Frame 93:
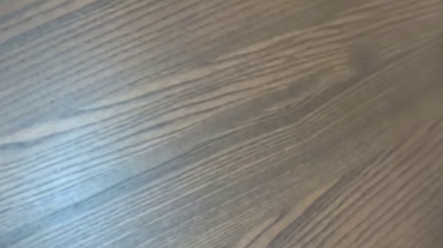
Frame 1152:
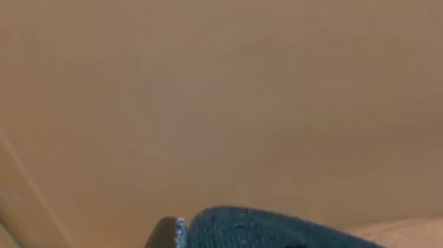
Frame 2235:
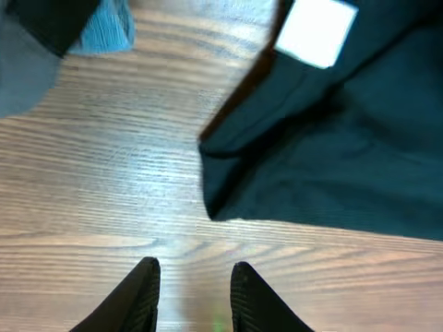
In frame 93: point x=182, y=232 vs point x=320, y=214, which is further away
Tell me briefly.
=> Between point x=182, y=232 and point x=320, y=214, the object deeper in the scene is point x=320, y=214.
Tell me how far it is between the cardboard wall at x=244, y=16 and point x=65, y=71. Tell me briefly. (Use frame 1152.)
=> The real-world distance between the cardboard wall at x=244, y=16 and point x=65, y=71 is approximately 10.4 in.
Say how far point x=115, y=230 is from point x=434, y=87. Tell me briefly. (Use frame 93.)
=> The distance separating point x=115, y=230 and point x=434, y=87 is roughly 16.9 in.
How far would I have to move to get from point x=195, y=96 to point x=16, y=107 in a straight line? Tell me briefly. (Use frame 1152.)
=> The real-world distance between point x=195, y=96 and point x=16, y=107 is approximately 10.6 in.
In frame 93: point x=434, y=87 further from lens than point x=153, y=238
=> Yep
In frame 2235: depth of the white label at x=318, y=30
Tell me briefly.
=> The distance from the camera to the white label at x=318, y=30 is 6.4 in.
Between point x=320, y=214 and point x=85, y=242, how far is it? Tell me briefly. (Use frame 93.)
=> The distance from point x=85, y=242 to point x=320, y=214 is 9.0 in.
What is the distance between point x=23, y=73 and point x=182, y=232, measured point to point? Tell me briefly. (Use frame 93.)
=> A straight line from point x=23, y=73 to point x=182, y=232 would be 7.5 in long.
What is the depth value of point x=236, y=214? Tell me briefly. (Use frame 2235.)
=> From where the picture was taken, point x=236, y=214 is about 8.7 in away.
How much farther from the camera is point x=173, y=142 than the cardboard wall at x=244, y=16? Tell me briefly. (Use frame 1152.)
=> The range offset of point x=173, y=142 beyond the cardboard wall at x=244, y=16 is 5.5 in.
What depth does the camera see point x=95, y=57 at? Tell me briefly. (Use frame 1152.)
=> The range from the camera to point x=95, y=57 is 27.3 in.
